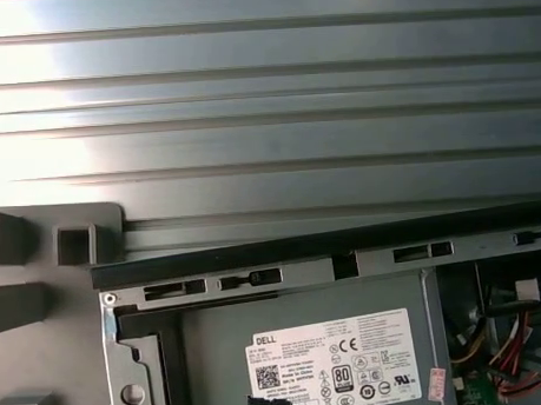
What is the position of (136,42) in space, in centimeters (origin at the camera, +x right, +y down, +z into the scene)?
(-11.0, -13.0, 38.5)

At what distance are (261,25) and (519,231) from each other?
0.268 metres

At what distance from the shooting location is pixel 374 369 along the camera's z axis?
0.213 metres

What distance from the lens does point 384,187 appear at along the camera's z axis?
386 millimetres

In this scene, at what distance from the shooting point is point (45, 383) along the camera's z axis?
13.41 inches

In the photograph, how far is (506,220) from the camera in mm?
216

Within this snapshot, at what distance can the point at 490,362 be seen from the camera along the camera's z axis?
1.073 ft

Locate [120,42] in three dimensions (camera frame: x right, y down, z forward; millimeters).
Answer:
(-123, -130, 384)

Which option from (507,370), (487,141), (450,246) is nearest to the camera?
(450,246)

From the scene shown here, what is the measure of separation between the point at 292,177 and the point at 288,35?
0.118m

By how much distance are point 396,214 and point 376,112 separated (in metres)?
0.086

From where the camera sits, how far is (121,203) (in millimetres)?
368

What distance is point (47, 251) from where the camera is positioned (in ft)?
1.157

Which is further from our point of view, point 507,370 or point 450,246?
point 507,370

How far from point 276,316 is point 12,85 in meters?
0.305

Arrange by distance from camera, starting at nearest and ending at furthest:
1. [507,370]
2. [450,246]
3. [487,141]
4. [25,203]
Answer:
[450,246] < [507,370] < [25,203] < [487,141]

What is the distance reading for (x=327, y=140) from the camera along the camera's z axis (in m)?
0.387

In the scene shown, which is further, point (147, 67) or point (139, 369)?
point (147, 67)

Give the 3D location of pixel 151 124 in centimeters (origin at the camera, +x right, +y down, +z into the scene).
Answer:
(-9.7, -6.3, 37.8)

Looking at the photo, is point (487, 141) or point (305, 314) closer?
point (305, 314)

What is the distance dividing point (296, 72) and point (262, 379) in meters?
0.265

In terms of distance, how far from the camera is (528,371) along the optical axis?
0.336 m

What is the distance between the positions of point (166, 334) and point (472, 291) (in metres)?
0.271
